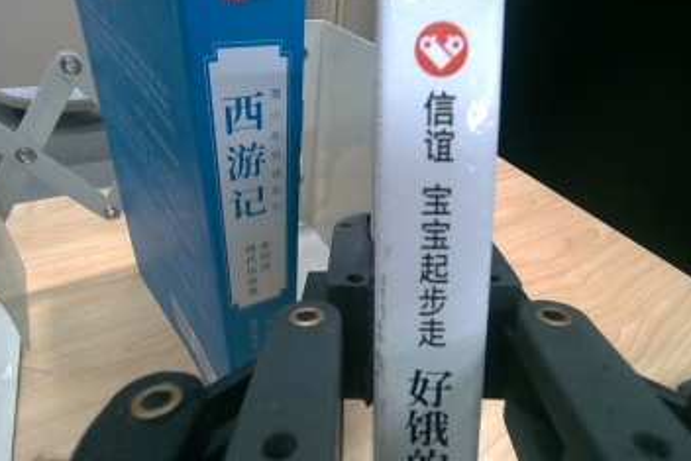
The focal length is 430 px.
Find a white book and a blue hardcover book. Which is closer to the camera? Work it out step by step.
White book: pixel (440, 26), depth ≈ 6.1 cm
Blue hardcover book: pixel (195, 53), depth ≈ 9.4 cm
Compare the depths: 6.1 < 9.4
Closer: white book
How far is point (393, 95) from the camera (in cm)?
6.4
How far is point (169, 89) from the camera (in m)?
0.11
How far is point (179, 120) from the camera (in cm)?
11.2
